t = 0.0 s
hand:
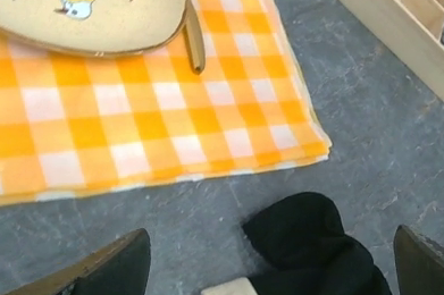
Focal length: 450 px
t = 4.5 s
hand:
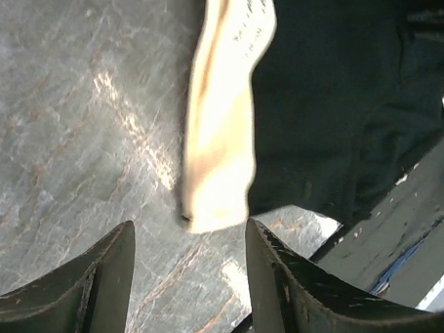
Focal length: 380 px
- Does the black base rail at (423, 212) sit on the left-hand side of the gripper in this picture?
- No.
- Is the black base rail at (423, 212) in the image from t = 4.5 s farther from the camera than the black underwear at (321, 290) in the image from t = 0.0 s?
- No.
